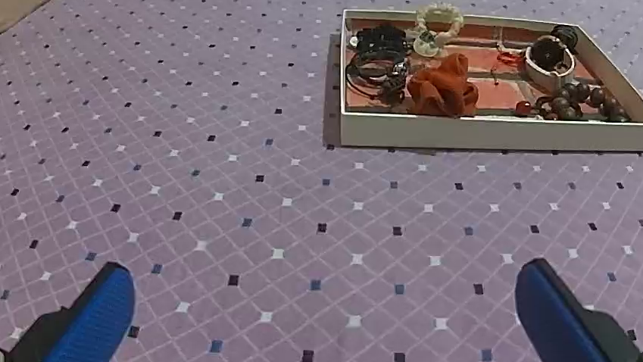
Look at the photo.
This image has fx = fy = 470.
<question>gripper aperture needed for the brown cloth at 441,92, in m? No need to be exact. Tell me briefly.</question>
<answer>The brown cloth at 441,92 measures 0.05 metres across.</answer>
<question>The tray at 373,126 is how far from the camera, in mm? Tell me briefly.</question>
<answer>Along the camera's viewing axis, the tray at 373,126 is 401 millimetres out.</answer>
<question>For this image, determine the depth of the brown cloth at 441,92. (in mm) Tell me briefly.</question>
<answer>Measured from the camera, the brown cloth at 441,92 is 386 millimetres away.</answer>
